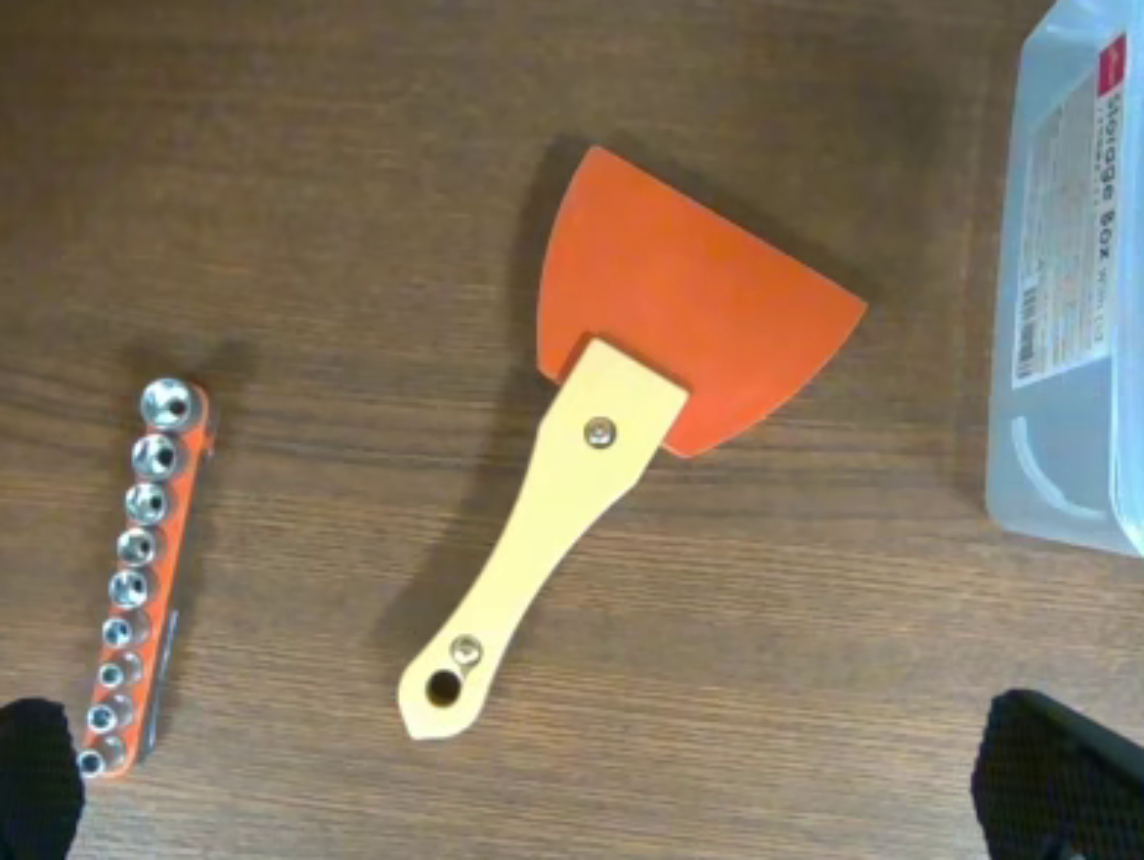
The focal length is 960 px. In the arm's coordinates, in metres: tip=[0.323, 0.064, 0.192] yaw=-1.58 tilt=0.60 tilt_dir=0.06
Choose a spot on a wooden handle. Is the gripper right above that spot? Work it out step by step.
Wooden handle: pixel (611, 412)
Going straight down, the gripper lands at: (560, 610)
Offset right in the image: about 0.015 m
Offset up in the image: about 0.059 m
Image right, in the arm's axes = (cos(yaw), sin(yaw)) = (cos(-1.58), sin(-1.58)) = (-0.009, -1.000)
Image up, in the arm's axes = (-sin(yaw), cos(yaw)) = (1.000, -0.009)
Move = offset right * image right + offset up * image up = 0.015 * (-0.009, -1.000) + 0.059 * (1.000, -0.009) = (0.059, -0.016) m
Target = tip + move = (0.323, 0.064) + (0.059, -0.016) = (0.382, 0.048) m
Distance to move = sqrt(0.059^2 + (-0.016)^2) = 0.061 m
Lined up (within 0.02 m)? 0.061 >= 0.02, so no
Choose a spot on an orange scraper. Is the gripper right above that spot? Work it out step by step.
Orange scraper: pixel (690, 324)
Going straight down, the gripper lands at: (560, 610)
Offset right in the image: about 0.040 m
Offset up in the image: about 0.086 m
Image right, in the arm's axes = (cos(yaw), sin(yaw)) = (cos(-1.58), sin(-1.58)) = (-0.009, -1.000)
Image up, in the arm's axes = (-sin(yaw), cos(yaw)) = (1.000, -0.009)
Move = offset right * image right + offset up * image up = 0.040 * (-0.009, -1.000) + 0.086 * (1.000, -0.009) = (0.086, -0.041) m
Target = tip + move = (0.323, 0.064) + (0.086, -0.041) = (0.409, 0.023) m
Distance to move = sqrt(0.086^2 + (-0.041)^2) = 0.095 m
Lined up (within 0.02 m)? 0.095 >= 0.02, so no
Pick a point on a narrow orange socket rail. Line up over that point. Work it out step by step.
Narrow orange socket rail: pixel (174, 406)
Going straight down, the gripper lands at: (560, 610)
Offset right in the image: about -0.117 m
Offset up in the image: about 0.061 m
Image right, in the arm's axes = (cos(yaw), sin(yaw)) = (cos(-1.58), sin(-1.58)) = (-0.009, -1.000)
Image up, in the arm's axes = (-sin(yaw), cos(yaw)) = (1.000, -0.009)
Move = offset right * image right + offset up * image up = -0.117 * (-0.009, -1.000) + 0.061 * (1.000, -0.009) = (0.062, 0.116) m
Target = tip + move = (0.323, 0.064) + (0.062, 0.116) = (0.385, 0.180) m
Distance to move = sqrt(0.062^2 + 0.116^2) = 0.132 m
Lined up to begin with (within 0.02 m)? 0.132 >= 0.02, so no
